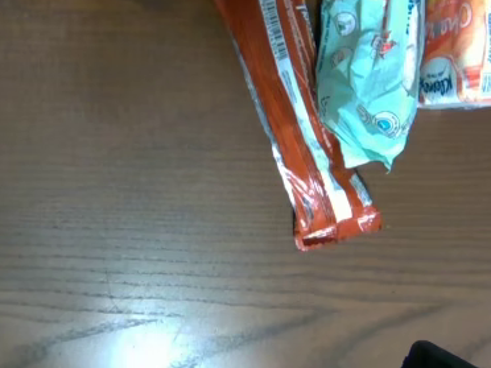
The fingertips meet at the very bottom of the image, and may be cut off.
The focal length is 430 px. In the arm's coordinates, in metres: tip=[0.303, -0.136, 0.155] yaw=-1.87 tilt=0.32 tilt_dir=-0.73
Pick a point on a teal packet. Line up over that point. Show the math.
Teal packet: at (374, 3)
Spot straight below the gripper: (151, 223)
Error right in the image ≈ 0.106 m
Error up in the image ≈ 0.115 m
Image right, in the arm's axes = (cos(yaw), sin(yaw)) = (cos(-1.87), sin(-1.87)) = (-0.295, -0.956)
Image up, in the arm's axes = (-sin(yaw), cos(yaw)) = (0.956, -0.295)
Move = error right × image right + error up × image up = 0.106 × (-0.295, -0.956) + 0.115 × (0.956, -0.295) = (0.079, -0.135) m
Target = tip + move = (0.303, -0.136) + (0.079, -0.135) = (0.382, -0.271) m
Length of the move = √(0.079² + (-0.135)²) = 0.156 m
Lined up before moving (within 0.02 m)? 0.156 ≥ 0.02, so no
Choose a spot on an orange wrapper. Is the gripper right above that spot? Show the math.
Orange wrapper: at (259, 0)
Spot straight below the gripper: (151, 223)
Error right in the image ≈ 0.052 m
Error up in the image ≈ 0.119 m
Image right, in the arm's axes = (cos(yaw), sin(yaw)) = (cos(-1.87), sin(-1.87)) = (-0.295, -0.956)
Image up, in the arm's axes = (-sin(yaw), cos(yaw)) = (0.956, -0.295)
Move = error right × image right + error up × image up = 0.052 × (-0.295, -0.956) + 0.119 × (0.956, -0.295) = (0.098, -0.085) m
Target = tip + move = (0.303, -0.136) + (0.098, -0.085) = (0.401, -0.221) m
Length of the move = √(0.098² + (-0.085)²) = 0.130 m
Lined up (within 0.02 m)? 0.130 ≥ 0.02, so no
